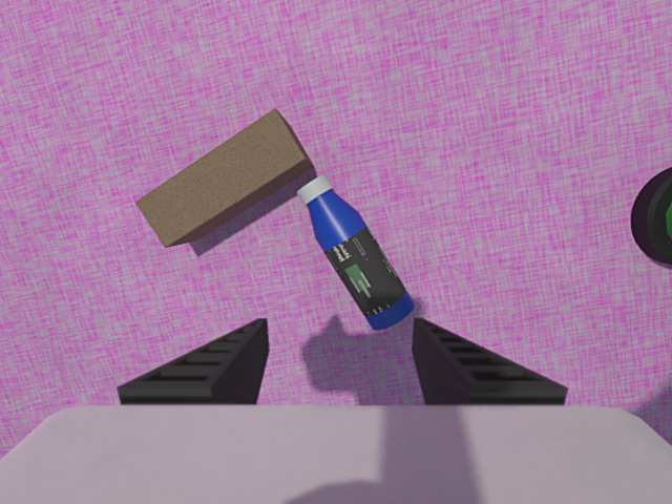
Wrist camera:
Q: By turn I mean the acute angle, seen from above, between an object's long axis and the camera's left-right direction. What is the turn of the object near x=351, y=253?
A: 58 deg
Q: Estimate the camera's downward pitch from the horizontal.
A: 81 deg
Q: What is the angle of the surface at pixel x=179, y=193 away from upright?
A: 90 deg
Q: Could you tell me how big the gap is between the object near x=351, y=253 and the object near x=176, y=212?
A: 1.4 cm
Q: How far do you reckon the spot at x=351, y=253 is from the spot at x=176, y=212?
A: 14.4 cm
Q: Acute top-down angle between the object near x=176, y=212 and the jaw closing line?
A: 31 deg
